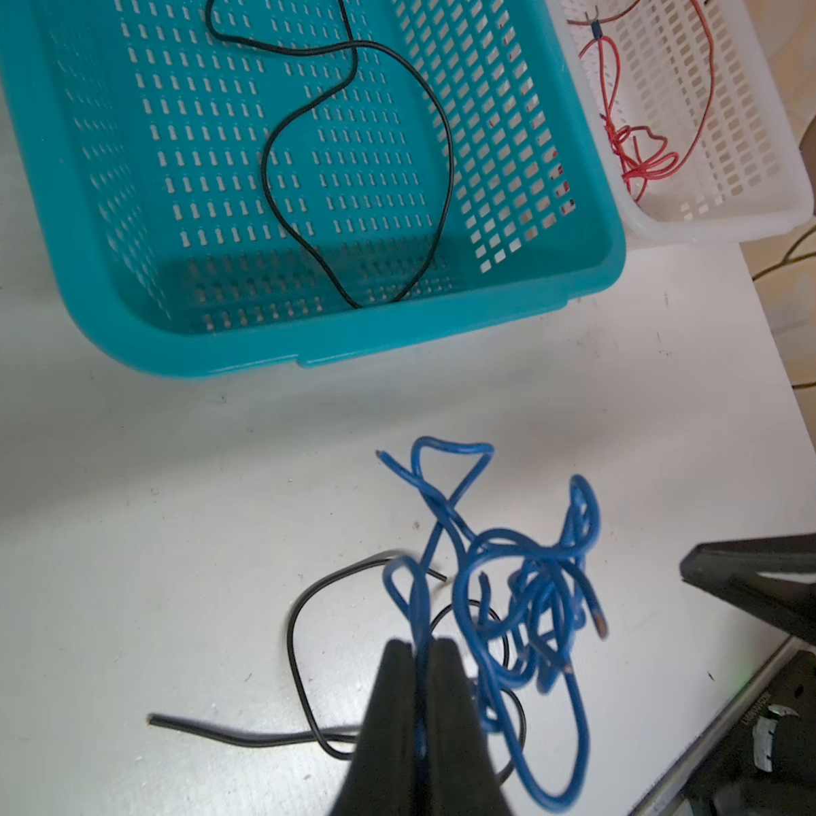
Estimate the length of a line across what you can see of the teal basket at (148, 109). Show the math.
Physical size ≈ 25.9 cm
Edges: (31, 188), (608, 188)
Size in the image = 608 - 31 = 577 px
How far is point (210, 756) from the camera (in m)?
0.209
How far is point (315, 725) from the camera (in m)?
0.227
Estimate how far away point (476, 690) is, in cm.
11.2
